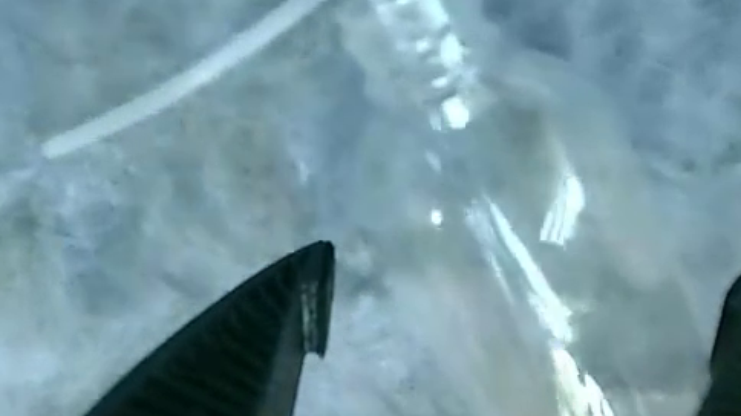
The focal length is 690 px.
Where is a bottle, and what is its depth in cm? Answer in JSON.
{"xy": [515, 240], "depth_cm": 13.3}
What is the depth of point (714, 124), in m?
0.13
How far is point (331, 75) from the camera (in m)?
0.11
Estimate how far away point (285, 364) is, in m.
0.10
